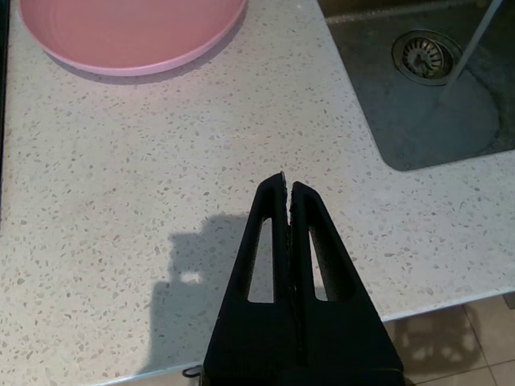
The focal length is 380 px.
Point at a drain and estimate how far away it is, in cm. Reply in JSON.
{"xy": [424, 51], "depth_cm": 63.2}
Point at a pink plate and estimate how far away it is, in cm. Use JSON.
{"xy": [119, 31], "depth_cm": 34.4}
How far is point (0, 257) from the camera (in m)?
0.261
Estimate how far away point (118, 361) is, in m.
0.237
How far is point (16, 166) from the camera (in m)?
0.289
